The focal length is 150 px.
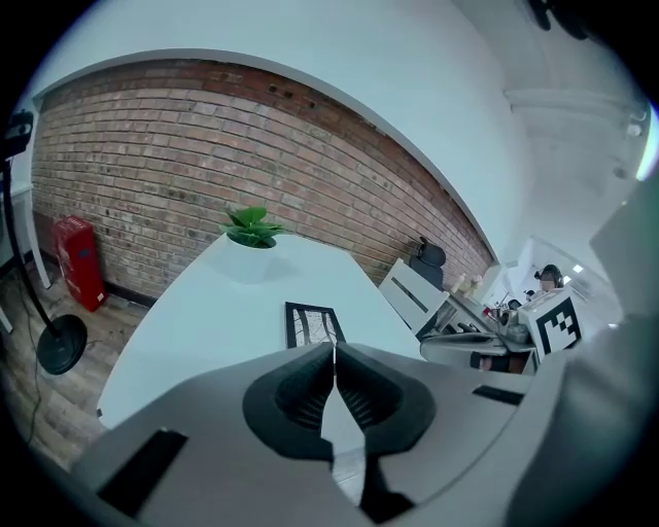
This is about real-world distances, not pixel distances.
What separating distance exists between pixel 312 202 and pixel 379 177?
1.322 feet

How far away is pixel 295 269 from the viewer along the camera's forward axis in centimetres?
47.6

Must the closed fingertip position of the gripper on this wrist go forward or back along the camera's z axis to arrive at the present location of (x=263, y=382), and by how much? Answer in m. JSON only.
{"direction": "back", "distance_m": 0.053}

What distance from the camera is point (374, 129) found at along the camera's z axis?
0.644 metres

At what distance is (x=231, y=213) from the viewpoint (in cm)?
25.9

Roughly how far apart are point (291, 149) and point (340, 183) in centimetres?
28.8

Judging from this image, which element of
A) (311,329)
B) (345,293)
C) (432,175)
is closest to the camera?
(311,329)

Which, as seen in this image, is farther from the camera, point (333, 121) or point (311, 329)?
point (333, 121)

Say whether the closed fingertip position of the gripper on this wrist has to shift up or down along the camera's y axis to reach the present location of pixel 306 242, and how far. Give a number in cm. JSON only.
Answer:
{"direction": "up", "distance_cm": 16.7}

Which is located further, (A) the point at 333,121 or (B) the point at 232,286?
(A) the point at 333,121

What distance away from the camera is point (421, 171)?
827 millimetres

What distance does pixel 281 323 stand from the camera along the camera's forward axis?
273mm

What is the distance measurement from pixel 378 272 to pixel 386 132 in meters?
0.874

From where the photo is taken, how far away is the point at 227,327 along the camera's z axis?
0.213 meters

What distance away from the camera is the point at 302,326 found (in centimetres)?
27.7

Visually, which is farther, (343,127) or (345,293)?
(343,127)

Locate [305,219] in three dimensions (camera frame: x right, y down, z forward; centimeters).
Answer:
(-13.9, -23.7, 78.4)

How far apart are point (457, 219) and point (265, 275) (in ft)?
5.023

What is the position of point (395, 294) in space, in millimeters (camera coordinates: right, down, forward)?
(367, 171, 852)

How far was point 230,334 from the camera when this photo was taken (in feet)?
0.678

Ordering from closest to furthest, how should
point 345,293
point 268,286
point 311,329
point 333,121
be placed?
point 311,329 → point 268,286 → point 345,293 → point 333,121

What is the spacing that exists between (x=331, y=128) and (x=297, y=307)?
79.9 centimetres

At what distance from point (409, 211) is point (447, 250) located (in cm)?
68.2

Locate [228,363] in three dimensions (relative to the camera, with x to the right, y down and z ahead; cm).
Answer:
(-14.0, 13.3, 16.6)

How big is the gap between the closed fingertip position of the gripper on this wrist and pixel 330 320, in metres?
0.221

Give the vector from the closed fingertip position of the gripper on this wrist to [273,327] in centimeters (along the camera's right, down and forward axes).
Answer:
(-11.3, 5.8, 14.7)

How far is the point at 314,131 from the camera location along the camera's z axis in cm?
59.2
